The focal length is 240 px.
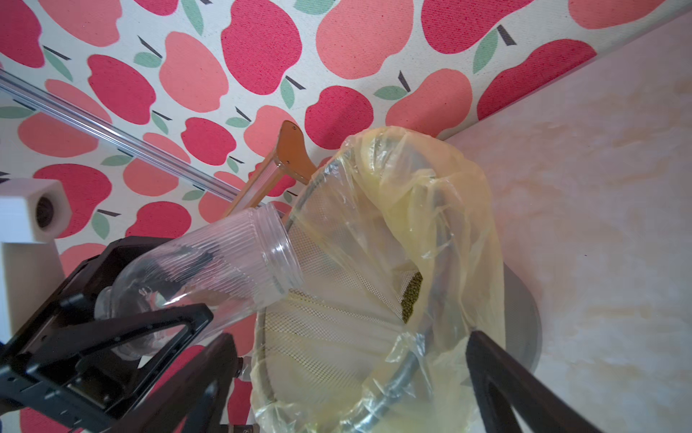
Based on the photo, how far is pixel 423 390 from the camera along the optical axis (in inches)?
4.90

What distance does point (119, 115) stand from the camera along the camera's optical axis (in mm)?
657

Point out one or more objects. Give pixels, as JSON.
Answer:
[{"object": "ribbed clear jar", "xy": [224, 270]}]

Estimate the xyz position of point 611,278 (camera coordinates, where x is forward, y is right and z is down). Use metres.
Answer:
(0.269, 0.293, 0.072)

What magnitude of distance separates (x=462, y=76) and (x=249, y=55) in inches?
16.67

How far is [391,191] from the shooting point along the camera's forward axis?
0.19 metres

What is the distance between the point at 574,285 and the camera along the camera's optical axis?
0.29m

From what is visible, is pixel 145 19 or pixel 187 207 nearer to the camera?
pixel 145 19

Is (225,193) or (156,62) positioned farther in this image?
(225,193)

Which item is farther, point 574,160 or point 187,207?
point 187,207

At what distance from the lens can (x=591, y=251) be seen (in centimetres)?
29.0

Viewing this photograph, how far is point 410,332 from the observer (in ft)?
0.42

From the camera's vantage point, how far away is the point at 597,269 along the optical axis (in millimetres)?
280

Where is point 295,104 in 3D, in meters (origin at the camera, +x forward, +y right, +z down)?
(0.564, -0.122, -0.228)

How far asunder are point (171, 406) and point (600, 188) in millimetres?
447

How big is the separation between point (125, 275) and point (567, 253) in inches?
17.65

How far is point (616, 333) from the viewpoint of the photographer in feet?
0.82

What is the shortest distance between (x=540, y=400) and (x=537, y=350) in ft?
1.00
